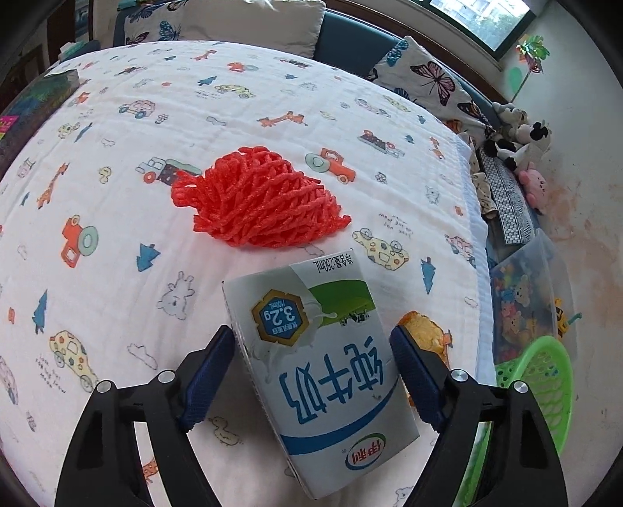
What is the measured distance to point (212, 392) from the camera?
8.1 cm

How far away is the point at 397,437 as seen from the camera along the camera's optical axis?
0.285 feet

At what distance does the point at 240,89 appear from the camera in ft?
0.679

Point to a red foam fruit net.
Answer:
(257,195)

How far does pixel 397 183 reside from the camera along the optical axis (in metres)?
0.213

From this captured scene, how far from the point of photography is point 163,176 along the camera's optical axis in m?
0.144

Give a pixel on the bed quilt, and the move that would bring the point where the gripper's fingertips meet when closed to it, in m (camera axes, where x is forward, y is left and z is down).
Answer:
(117, 195), offset (-0.003, 0.142, -0.086)

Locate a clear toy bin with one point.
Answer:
(522,296)

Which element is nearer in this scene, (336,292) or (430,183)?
(336,292)

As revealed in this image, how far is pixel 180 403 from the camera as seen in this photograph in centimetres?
6.2

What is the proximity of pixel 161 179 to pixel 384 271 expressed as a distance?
17.8cm

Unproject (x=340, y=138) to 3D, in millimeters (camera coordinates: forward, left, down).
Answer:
(214, -29, -126)

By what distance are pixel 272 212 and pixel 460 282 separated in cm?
17.9

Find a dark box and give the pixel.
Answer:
(34, 101)

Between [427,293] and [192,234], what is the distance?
0.575 feet

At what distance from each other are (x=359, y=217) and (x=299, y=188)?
0.074 metres

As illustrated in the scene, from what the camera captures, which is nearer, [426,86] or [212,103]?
[212,103]

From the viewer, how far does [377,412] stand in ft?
0.293

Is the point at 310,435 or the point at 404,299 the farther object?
the point at 404,299

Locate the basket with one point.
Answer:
(541, 374)

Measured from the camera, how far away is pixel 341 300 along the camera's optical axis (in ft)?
0.341

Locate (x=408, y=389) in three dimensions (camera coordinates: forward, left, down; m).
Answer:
(0.088, -0.042, 0.054)
